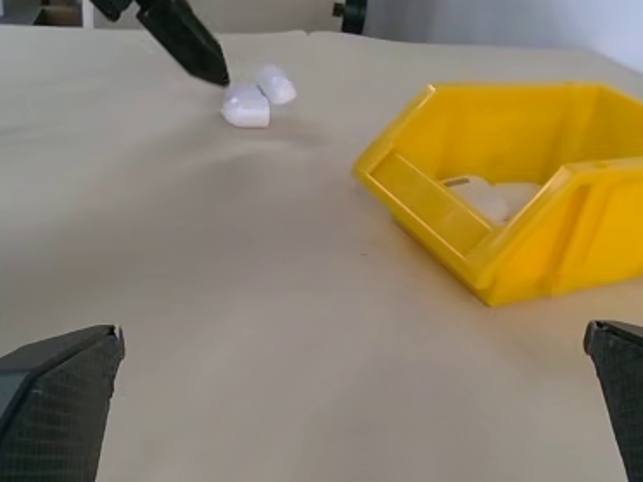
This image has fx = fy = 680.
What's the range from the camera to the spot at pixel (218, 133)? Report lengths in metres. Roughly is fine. Roughly 0.51 metres.
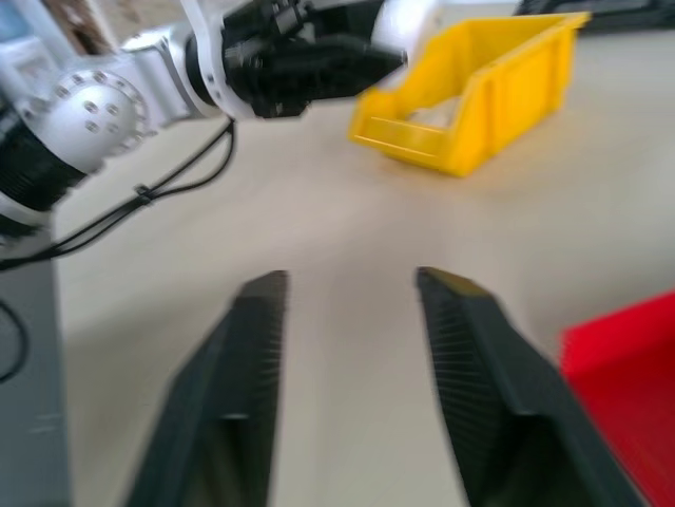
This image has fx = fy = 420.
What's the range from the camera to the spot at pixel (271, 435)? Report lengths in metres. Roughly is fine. Roughly 0.07 metres.
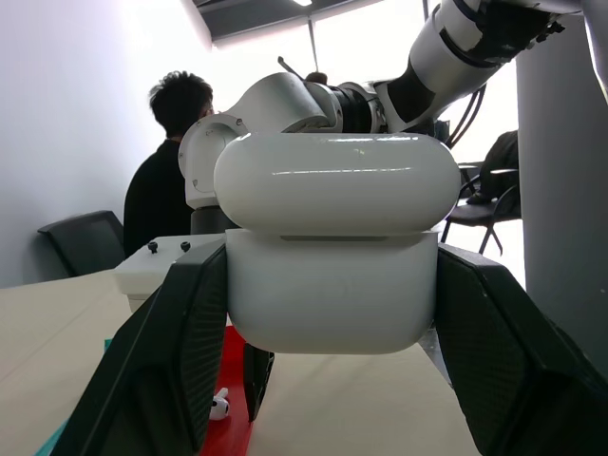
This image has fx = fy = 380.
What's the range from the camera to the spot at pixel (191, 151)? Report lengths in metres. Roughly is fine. Roughly 0.26 metres.
